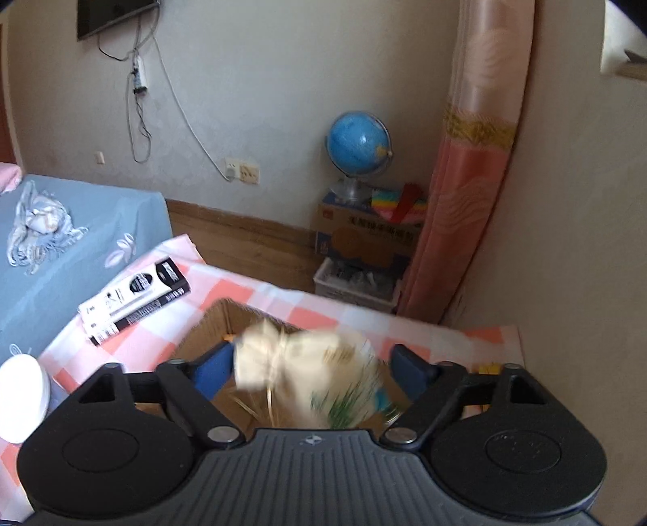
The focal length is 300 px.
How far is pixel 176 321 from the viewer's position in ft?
1.12

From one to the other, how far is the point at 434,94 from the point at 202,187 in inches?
43.63

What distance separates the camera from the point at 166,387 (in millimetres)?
72

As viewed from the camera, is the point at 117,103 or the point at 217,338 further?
the point at 117,103

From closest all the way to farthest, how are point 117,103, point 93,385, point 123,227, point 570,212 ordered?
point 93,385
point 570,212
point 123,227
point 117,103

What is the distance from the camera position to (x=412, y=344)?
33.0 cm

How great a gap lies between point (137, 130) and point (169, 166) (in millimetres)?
295

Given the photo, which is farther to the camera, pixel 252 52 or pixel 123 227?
pixel 252 52

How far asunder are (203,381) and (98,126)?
198.0 centimetres

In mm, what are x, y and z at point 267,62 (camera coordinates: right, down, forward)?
(-170, -781, 889)

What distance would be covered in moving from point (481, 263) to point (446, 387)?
0.65 metres

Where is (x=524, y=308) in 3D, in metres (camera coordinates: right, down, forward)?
(0.300, 0.044, 0.353)

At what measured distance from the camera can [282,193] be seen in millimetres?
1236

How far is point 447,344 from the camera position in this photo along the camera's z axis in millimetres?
331

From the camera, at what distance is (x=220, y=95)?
3.367ft

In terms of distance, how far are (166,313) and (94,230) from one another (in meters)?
0.49

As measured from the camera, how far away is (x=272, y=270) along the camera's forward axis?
1.25 m

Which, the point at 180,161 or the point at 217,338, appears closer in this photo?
the point at 217,338

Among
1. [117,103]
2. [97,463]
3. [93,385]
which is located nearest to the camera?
[97,463]

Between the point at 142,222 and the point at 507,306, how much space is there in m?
0.87

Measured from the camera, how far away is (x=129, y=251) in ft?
2.36

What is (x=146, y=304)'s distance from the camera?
0.33m

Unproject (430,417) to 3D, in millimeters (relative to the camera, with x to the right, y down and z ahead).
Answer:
(27, 33, 61)
